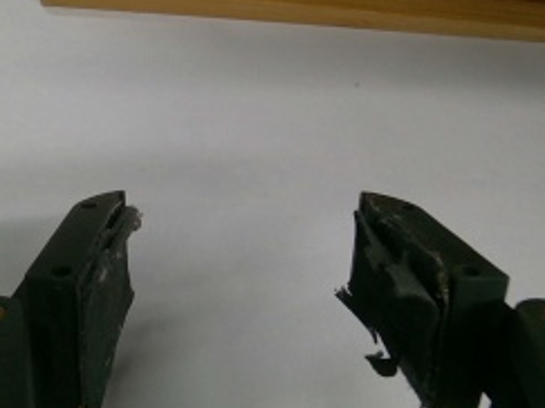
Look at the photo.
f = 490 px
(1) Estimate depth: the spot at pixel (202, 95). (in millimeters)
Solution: 172 millimeters
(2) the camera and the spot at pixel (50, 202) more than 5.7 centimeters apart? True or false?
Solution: true
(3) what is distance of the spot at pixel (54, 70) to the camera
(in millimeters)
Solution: 148 millimeters
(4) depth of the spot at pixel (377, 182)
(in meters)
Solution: 0.193 meters
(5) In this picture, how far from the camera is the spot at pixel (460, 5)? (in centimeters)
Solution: 26.3 centimeters
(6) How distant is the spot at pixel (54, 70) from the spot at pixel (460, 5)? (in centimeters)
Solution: 20.9 centimeters
